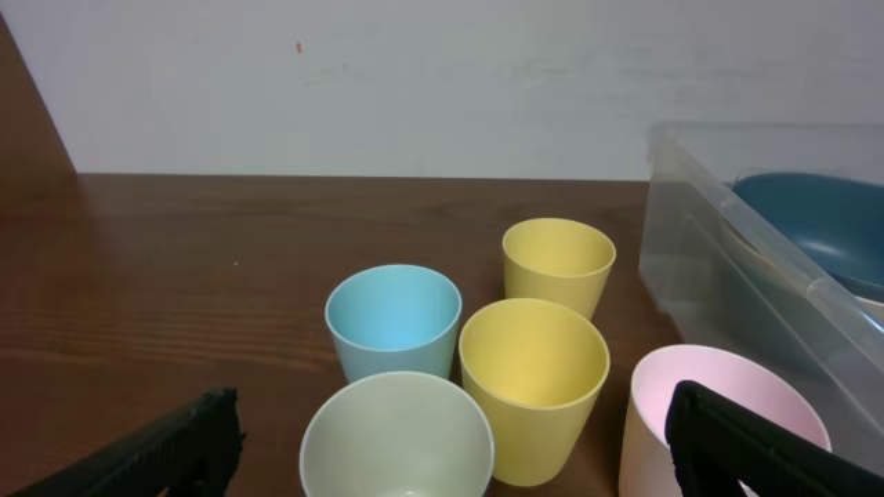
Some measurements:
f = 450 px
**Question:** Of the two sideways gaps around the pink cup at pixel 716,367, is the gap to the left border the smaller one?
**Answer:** No

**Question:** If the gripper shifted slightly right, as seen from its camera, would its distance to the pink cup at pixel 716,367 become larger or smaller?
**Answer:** Smaller

